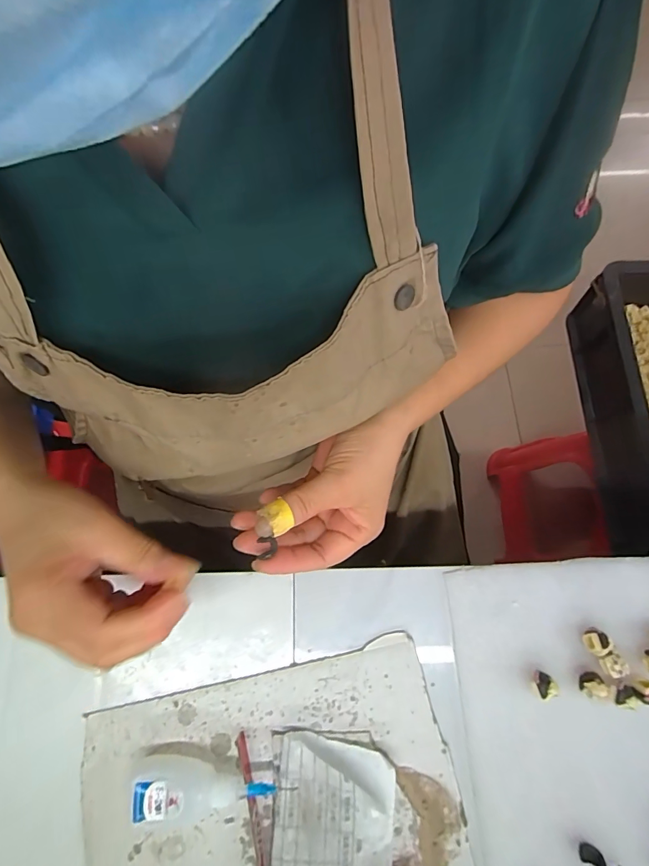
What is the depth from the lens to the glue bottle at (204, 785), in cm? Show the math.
Edges: (131, 785), (277, 791)
True size across the line of sight: about 9.2 cm
Apparent size = sqrt((277 - 131)^2 + (791 - 785)^2) = 146 px
Focal length: about 410 px
Depth = focal length * true size / apparent size = 410 * 9.2 / 146 = 25.8 cm
